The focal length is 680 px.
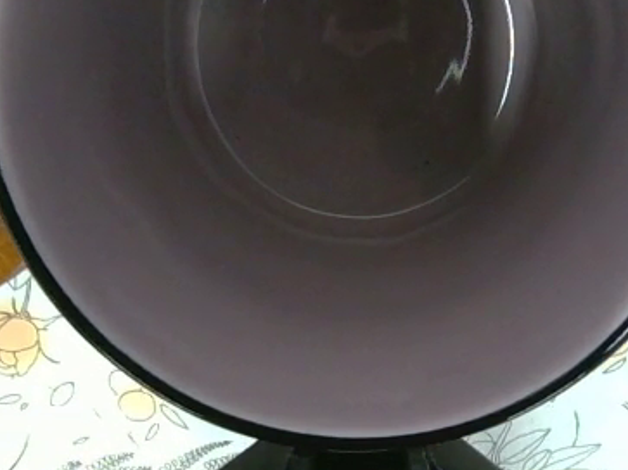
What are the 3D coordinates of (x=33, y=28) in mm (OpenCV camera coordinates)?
(-35, -25, 90)

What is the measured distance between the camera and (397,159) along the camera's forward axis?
0.148 meters

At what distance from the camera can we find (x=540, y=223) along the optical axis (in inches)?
4.22

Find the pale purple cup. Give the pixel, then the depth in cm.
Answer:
(360, 146), 15.0 cm

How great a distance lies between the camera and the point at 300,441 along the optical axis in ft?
0.289

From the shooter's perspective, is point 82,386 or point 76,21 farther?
point 82,386

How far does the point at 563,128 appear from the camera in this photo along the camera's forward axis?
11.4 cm

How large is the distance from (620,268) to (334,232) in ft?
0.202

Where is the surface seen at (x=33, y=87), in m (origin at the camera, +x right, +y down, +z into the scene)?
(-0.035, -0.018, 0.091)

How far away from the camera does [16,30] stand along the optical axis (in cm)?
8.7

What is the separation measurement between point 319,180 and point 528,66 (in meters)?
0.047

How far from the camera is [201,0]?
13.6 centimetres

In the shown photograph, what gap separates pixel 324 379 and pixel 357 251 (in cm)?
3.8

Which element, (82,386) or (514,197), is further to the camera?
(82,386)

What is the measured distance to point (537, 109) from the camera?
4.98 inches

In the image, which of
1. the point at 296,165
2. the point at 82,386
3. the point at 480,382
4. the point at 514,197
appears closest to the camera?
the point at 480,382

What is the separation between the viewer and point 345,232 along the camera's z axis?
0.443 feet
